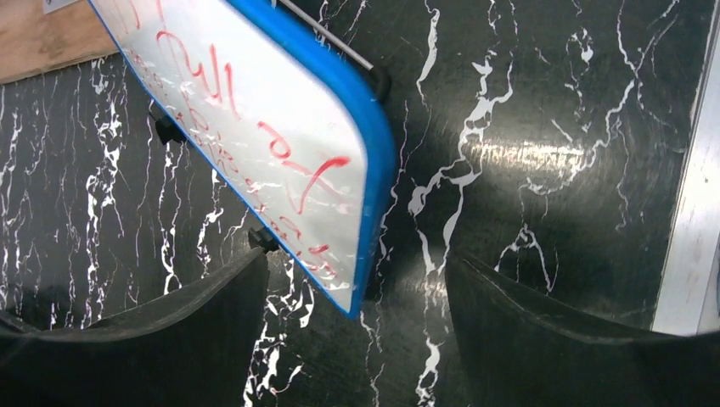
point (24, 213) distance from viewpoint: 48.8 cm
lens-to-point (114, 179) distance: 40.2 cm
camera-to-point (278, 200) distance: 19.2 cm
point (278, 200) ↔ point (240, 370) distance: 9.4 cm
